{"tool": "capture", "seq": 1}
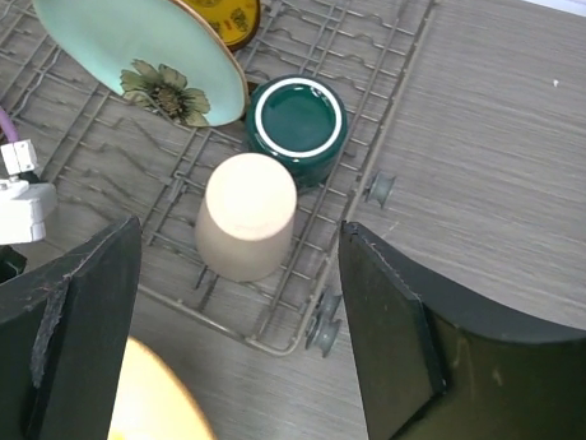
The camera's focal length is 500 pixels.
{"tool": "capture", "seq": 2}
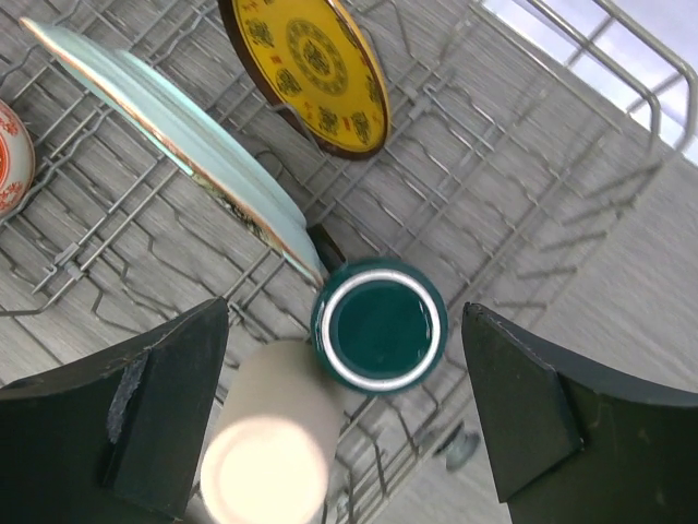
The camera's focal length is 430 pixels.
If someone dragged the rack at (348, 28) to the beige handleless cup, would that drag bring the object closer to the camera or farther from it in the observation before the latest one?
closer
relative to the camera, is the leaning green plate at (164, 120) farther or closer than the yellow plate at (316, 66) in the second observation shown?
closer
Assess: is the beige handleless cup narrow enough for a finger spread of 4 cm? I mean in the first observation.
no
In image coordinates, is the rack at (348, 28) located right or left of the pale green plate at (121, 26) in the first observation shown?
right
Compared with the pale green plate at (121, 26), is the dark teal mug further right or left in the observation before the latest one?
right
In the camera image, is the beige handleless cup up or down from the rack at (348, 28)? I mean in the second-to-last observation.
down
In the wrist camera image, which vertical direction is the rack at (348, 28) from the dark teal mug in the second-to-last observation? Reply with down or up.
up
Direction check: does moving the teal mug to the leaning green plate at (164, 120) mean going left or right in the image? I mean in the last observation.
left
